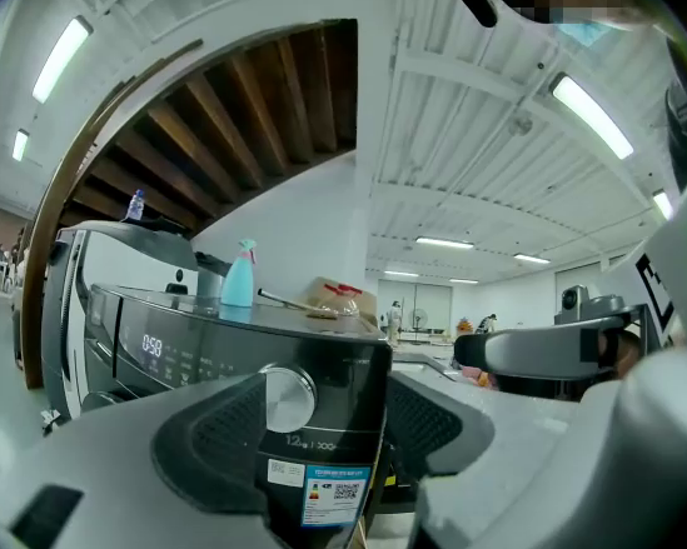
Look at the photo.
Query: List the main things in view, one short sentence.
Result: There's a black front-panel appliance with a dial, a blue spray bottle, a wooden staircase, ceiling lights and the gripper jaws.
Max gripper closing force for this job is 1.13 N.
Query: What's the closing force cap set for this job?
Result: 1.13 N
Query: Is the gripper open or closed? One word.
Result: Open
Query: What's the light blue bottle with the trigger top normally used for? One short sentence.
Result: It's used for spraying liquid such as water or cleaner.
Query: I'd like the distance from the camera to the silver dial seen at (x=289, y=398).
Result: I'd estimate 0.15 m.
